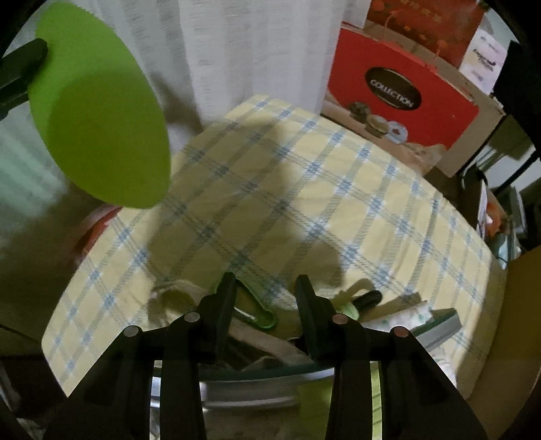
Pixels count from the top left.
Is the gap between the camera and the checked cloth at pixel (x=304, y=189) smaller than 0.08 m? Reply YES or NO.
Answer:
NO
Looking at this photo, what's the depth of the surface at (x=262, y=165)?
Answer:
approximately 0.159 m
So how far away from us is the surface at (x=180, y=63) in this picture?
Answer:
approximately 0.156 m
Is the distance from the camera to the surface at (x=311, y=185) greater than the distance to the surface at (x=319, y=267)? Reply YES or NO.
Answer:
YES
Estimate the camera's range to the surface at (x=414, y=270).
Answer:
approximately 0.124 m
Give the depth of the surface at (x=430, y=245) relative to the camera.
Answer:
approximately 0.131 m
